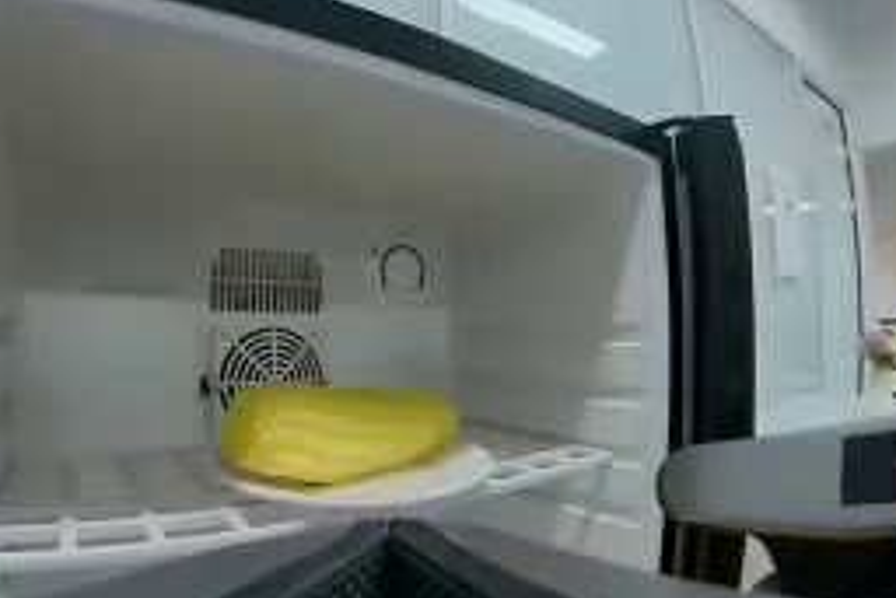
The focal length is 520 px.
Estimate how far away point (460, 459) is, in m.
0.280
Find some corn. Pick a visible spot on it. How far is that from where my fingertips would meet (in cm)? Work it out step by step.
Where the fingertips would meet: at (423, 510), depth ≈ 11.0 cm
Corn: at (306, 435), depth ≈ 22.8 cm
Forward = object depth − fingertip depth = 22.8 − 11.0 = 11.8 cm
Right of the fingertips ≈ -4.4 cm
Down from the fingertips ≈ 2.1 cm
Straight-line distance = √(forward² + right² + down²) = √(11.8² + (-4.4)² + 2.1²) = 12.8 cm
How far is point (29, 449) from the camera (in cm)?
27.4
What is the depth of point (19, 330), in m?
0.275
